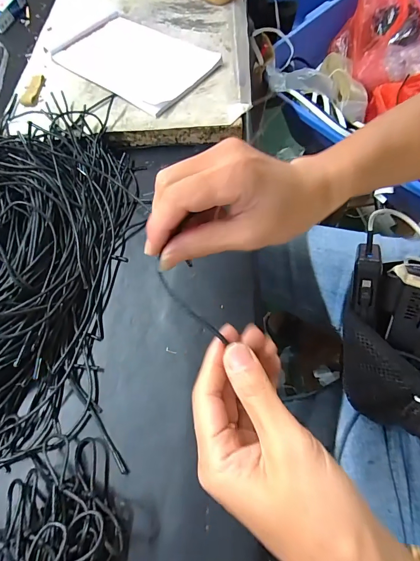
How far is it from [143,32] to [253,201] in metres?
0.427

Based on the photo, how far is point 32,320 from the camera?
0.895 ft

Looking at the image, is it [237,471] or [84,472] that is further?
[84,472]

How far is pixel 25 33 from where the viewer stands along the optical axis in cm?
51.9

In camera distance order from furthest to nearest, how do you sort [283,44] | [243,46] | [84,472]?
[283,44] > [243,46] > [84,472]

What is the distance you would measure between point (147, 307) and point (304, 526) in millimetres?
192

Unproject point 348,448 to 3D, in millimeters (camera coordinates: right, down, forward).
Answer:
(137, 166, 362)

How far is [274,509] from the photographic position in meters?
0.161

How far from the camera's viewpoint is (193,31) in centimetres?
44.7

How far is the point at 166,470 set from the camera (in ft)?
0.832

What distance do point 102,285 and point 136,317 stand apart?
4.8 cm

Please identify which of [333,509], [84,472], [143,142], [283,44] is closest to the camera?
[333,509]

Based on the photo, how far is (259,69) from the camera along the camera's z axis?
0.547 m

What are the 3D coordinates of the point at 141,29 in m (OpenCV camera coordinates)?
(-0.101, -0.366, 0.444)

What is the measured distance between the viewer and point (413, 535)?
0.334 metres

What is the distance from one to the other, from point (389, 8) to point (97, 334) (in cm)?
84.8

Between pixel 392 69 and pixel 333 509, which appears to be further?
pixel 392 69

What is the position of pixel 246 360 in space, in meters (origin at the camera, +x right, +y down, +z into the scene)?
(0.020, 0.044, 0.196)

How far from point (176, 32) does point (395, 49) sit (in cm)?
49.3

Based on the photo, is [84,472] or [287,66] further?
[287,66]

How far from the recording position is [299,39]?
2.061 ft

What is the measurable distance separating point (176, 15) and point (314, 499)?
592 mm

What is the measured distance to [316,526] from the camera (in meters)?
0.153
